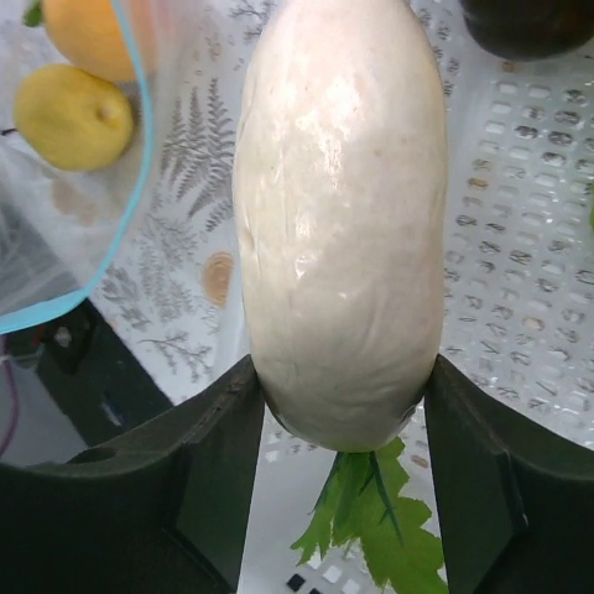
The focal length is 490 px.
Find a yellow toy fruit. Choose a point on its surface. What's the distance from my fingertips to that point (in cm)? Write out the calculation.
Where the fingertips would meet: pixel (346, 365), depth ≈ 14.9 cm
Yellow toy fruit: pixel (73, 116), depth ≈ 33.6 cm
Forward = object depth - fingertip depth = 33.6 - 14.9 = 18.7 cm
Right of the fingertips ≈ -19.2 cm
Down from the fingertips ≈ -14.9 cm
Distance = √(forward² + right² + down²) = √(18.7² + (-19.2)² + (-14.9)²) = 30.7 cm
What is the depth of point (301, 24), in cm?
10.2
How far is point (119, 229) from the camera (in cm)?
40.1
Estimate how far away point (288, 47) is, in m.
0.102
